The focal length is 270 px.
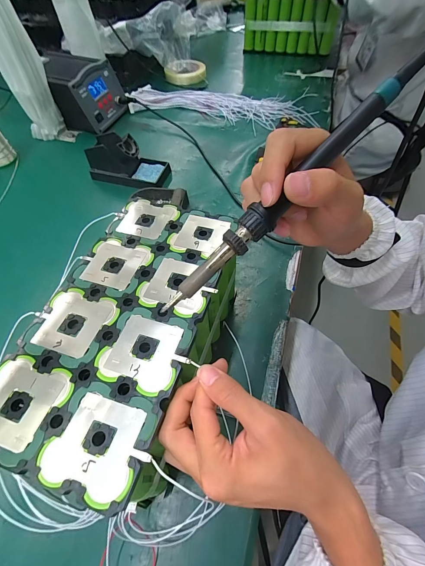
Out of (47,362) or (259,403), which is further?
(47,362)

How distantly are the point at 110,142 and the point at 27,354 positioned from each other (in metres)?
0.467

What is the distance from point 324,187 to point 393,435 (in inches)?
11.91

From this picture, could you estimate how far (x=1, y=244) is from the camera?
0.505 m

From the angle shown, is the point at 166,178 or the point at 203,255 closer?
the point at 203,255

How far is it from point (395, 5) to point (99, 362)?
830 mm

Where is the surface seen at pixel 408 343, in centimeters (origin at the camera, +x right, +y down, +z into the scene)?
(78.4, 24.2, 107.3)

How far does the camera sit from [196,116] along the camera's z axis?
0.687 metres

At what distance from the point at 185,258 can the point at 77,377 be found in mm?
140

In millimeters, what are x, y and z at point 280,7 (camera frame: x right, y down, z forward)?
(208, -836, 848)

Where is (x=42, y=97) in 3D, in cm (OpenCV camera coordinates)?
(-35.6, -38.8, 59.3)

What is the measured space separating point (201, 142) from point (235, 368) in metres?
0.509

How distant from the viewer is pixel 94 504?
167 mm

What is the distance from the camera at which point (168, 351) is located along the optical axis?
0.726 feet

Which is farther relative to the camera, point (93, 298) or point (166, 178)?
point (166, 178)

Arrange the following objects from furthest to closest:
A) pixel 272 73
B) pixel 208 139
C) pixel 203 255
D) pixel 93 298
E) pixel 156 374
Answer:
pixel 272 73 > pixel 208 139 > pixel 203 255 > pixel 93 298 > pixel 156 374

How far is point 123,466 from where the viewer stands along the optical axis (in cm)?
17.8

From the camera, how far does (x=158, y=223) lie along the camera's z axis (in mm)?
312

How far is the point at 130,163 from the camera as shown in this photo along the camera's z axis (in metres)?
0.573

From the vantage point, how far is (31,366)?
0.716 ft

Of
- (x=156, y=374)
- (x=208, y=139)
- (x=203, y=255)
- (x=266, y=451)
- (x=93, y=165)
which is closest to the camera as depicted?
(x=266, y=451)

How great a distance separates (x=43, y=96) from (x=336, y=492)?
0.802m

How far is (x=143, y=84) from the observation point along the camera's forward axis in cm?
76.0
